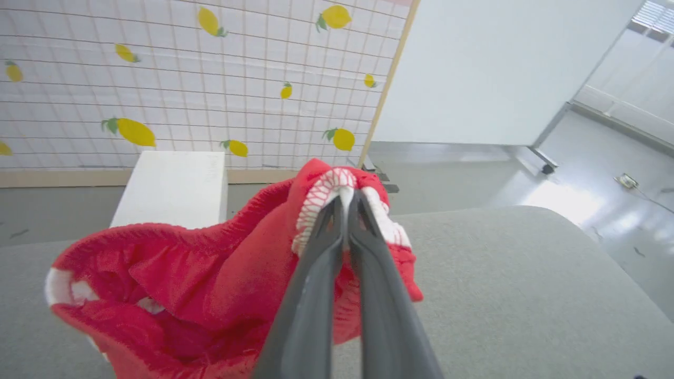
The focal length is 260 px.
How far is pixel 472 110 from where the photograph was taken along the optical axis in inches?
46.00

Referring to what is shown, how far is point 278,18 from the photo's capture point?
576 millimetres

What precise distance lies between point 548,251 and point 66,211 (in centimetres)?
115.9

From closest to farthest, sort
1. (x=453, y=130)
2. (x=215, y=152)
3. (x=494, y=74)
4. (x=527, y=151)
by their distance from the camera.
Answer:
(x=215, y=152), (x=494, y=74), (x=453, y=130), (x=527, y=151)

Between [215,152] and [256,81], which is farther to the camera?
[215,152]

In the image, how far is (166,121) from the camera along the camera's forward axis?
2.197 ft

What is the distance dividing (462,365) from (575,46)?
1.446 m

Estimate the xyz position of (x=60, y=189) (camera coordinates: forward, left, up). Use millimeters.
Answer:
(720, 810, -32)

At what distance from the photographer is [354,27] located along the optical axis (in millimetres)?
630

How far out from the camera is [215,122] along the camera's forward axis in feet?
2.327

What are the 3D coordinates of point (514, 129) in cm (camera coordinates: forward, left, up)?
(134.3, -95.3, 26.4)

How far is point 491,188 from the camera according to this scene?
1.215 m

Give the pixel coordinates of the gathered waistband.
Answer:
(157, 232)

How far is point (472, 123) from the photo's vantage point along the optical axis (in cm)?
122.7

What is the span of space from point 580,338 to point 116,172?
1.088 metres

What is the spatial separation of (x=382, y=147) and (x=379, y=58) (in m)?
0.590

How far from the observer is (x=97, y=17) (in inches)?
19.04

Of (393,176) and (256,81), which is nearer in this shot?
(256,81)
